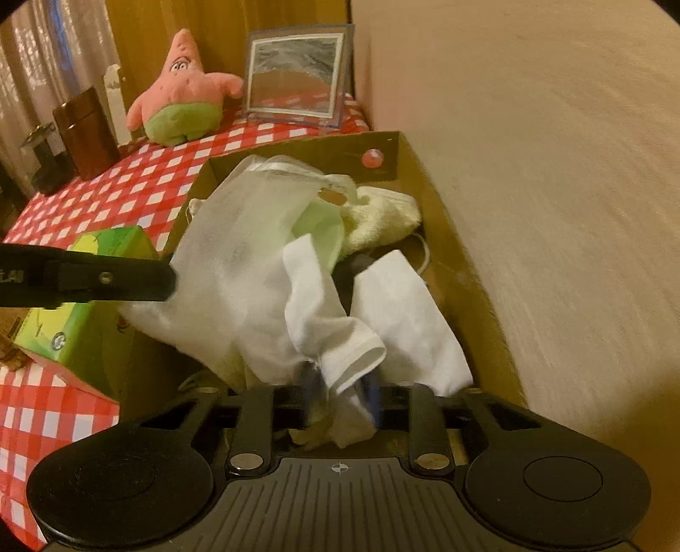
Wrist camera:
**Question:** Who's farther from the camera here, the surface at x=174, y=114 or the surface at x=284, y=190?
**Answer:** The surface at x=174, y=114.

**Question:** Given the surface at x=597, y=364 and the surface at x=194, y=331, return the one closer to the camera.
**Answer:** The surface at x=597, y=364.

**Question:** Which is at less depth: the surface at x=112, y=294 or the surface at x=254, y=442?
**Answer:** The surface at x=254, y=442.

**Question:** How far does the camera sit from the surface at x=409, y=353 in cm?
**Answer:** 14.9 cm.

